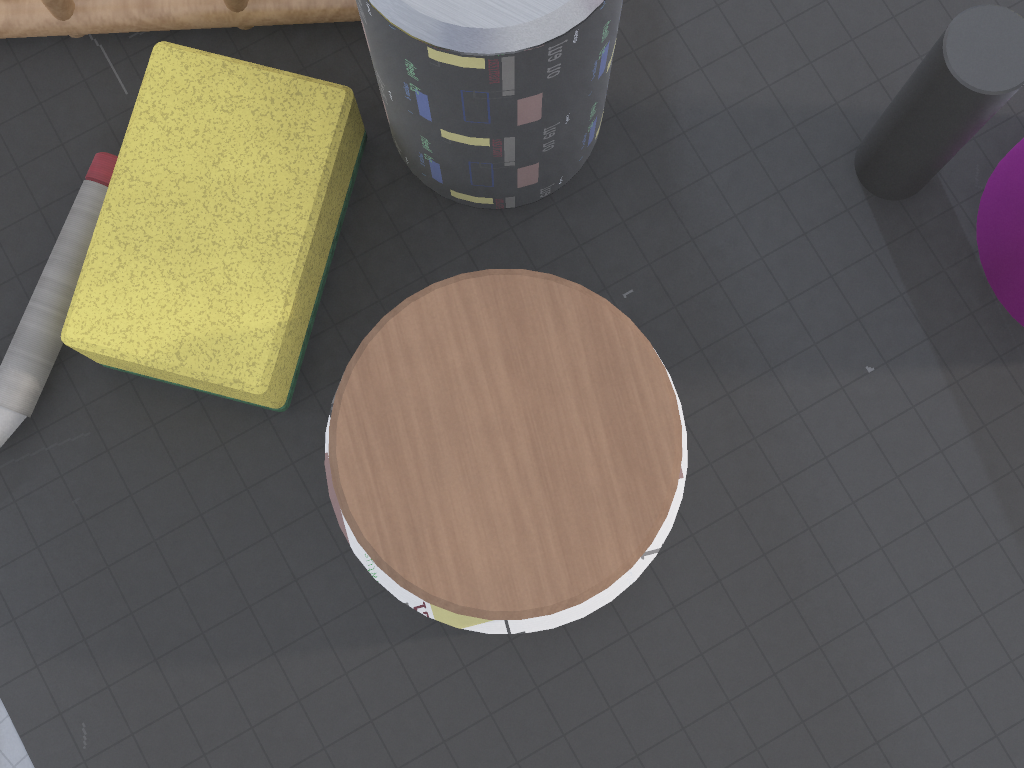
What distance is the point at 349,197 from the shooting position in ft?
1.304

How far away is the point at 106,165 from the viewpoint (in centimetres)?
38.8

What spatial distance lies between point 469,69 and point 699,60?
13.8 centimetres

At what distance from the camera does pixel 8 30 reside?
39.8 centimetres

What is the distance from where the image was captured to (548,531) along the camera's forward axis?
28.9cm

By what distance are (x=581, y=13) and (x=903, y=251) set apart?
0.159 meters

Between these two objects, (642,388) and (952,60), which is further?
(952,60)

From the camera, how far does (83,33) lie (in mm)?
402

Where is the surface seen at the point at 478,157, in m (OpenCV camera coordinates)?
(-0.009, -0.061, 0.349)

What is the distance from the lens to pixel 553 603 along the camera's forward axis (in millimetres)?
286

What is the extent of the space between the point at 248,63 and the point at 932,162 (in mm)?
195

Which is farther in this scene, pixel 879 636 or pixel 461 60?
pixel 879 636

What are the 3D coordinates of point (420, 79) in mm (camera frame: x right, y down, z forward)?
(-22, -72, 306)

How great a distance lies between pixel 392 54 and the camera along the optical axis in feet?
0.997

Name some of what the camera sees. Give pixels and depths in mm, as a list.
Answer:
- sponge (218,227): 360 mm

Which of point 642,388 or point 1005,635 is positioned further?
point 1005,635

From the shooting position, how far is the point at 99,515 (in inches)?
15.12

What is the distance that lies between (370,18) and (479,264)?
113 millimetres
